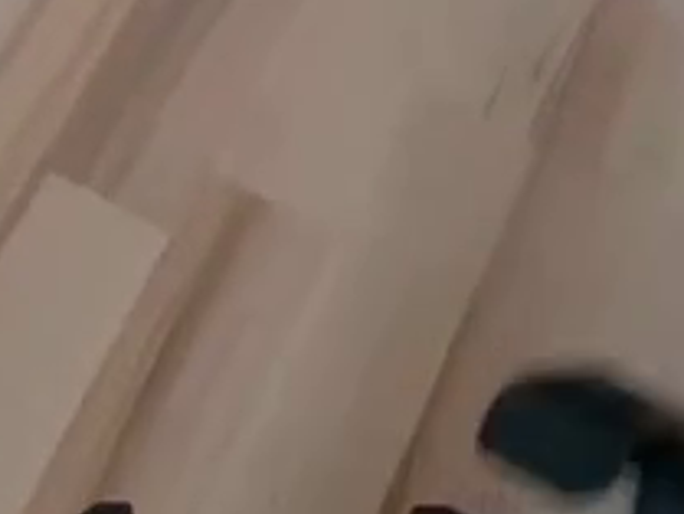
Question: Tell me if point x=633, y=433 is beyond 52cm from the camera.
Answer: no

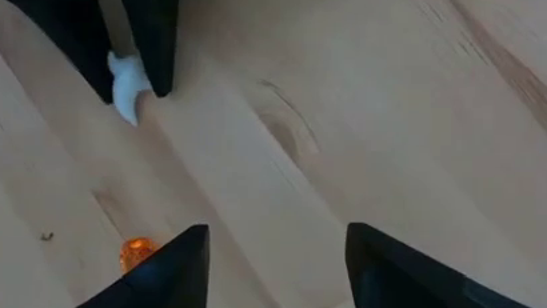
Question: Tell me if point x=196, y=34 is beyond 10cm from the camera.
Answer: yes

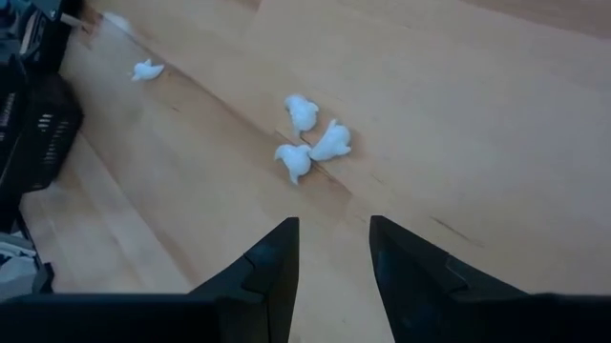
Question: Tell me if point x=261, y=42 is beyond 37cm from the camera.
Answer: no

